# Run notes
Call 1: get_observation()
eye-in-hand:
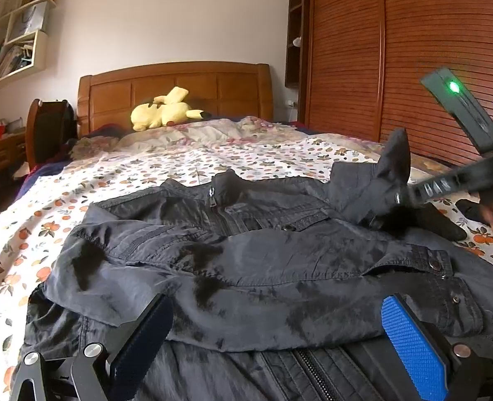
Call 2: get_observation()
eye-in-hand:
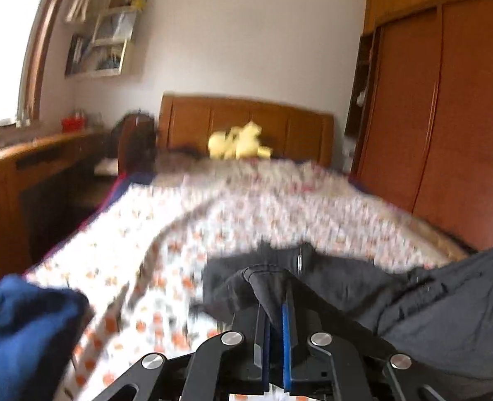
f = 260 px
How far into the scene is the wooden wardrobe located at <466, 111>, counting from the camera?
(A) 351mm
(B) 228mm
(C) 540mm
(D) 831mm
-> D
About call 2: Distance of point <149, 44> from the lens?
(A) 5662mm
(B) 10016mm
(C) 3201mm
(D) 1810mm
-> D
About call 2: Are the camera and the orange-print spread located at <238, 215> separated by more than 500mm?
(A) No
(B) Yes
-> B
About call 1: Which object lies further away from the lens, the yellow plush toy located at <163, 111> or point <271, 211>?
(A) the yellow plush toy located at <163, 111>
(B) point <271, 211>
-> A
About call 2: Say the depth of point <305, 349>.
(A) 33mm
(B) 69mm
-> B
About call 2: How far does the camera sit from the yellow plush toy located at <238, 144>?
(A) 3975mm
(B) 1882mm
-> B
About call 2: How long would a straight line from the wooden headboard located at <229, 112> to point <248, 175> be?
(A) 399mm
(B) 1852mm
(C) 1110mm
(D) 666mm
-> D
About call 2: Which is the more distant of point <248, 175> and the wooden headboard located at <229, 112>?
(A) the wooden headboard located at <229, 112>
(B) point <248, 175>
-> A
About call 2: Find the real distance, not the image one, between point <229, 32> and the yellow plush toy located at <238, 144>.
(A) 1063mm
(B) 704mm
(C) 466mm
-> A
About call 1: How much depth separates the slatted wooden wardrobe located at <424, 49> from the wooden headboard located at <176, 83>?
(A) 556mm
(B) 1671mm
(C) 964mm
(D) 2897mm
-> C
